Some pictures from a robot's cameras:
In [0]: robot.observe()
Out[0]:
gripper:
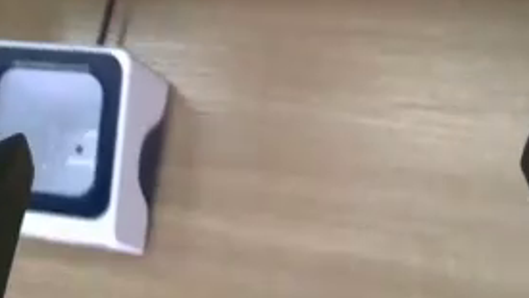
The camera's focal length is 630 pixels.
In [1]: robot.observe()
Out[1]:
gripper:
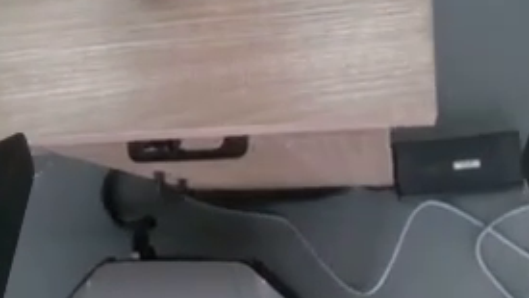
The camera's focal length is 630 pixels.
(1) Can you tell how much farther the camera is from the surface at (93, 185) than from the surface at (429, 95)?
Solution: 78.1cm
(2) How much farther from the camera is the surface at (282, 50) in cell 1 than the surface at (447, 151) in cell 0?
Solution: 6.5cm
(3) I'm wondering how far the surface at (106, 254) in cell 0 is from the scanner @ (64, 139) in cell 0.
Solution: 8.4cm
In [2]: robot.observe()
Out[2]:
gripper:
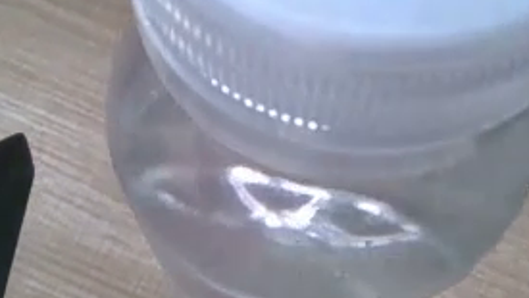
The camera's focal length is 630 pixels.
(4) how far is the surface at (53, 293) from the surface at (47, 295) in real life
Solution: 0.2cm
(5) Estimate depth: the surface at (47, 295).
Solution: 22.0cm
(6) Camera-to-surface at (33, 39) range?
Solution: 26.8cm
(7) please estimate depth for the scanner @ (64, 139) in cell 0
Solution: 33.6cm
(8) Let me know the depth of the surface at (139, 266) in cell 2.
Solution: 22.6cm
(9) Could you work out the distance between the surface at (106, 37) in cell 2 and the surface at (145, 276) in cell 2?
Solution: 10.7cm
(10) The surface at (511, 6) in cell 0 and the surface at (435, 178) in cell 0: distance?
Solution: 11.1cm
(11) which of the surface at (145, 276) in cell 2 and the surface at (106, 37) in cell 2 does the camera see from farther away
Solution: the surface at (106, 37) in cell 2
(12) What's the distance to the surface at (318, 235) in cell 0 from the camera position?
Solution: 36.6cm
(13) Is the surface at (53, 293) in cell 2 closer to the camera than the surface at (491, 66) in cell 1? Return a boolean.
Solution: true
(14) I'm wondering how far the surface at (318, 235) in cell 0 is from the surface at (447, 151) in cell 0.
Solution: 8.8cm
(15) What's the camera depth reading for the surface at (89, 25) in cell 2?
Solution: 27.2cm
